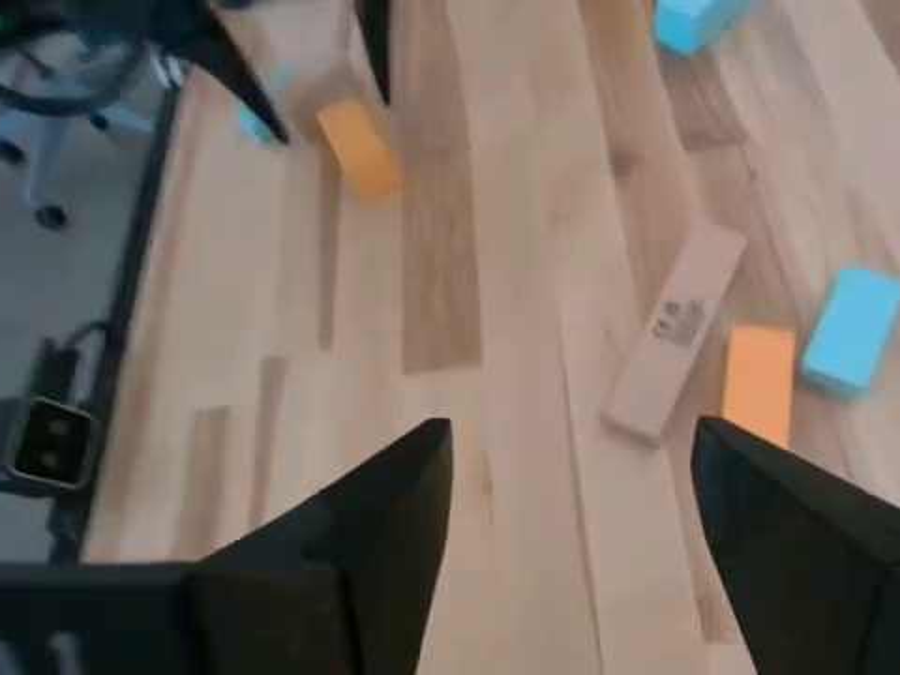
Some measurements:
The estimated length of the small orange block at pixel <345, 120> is 65 mm.
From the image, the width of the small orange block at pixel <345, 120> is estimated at 31 mm.
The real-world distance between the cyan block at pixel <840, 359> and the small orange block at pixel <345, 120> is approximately 320 mm.
